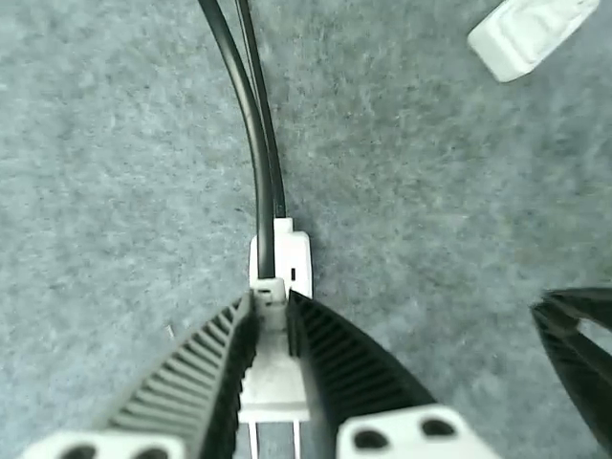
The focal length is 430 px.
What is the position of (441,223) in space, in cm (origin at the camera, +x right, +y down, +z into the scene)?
(7.1, -0.3, 22.2)

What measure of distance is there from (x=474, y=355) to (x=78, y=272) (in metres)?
0.213

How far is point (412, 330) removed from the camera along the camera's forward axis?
9.08 inches

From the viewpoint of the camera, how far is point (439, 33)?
0.207 m

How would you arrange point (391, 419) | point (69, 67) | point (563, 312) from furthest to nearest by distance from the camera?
1. point (69, 67)
2. point (563, 312)
3. point (391, 419)

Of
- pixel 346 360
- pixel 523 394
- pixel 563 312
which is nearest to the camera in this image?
pixel 346 360

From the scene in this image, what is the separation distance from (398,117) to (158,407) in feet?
0.572

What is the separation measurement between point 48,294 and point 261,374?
0.157m

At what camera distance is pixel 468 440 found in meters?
0.071

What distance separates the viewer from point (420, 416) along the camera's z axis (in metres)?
0.076

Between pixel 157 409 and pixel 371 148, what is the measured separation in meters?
0.164

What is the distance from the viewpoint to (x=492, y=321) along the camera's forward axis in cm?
23.1

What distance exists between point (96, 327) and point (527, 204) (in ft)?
0.761

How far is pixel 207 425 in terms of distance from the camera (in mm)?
78

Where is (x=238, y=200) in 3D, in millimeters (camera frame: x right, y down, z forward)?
(-33, -15, 218)

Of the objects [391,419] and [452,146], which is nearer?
[391,419]

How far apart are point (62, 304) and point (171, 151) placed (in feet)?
0.323

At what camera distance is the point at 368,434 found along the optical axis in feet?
0.241

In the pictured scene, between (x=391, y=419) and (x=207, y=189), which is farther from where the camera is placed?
(x=207, y=189)

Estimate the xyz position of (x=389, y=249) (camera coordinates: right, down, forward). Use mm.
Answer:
(44, 10, 223)

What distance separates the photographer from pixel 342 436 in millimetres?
73

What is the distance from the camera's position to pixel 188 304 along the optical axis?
22.6cm
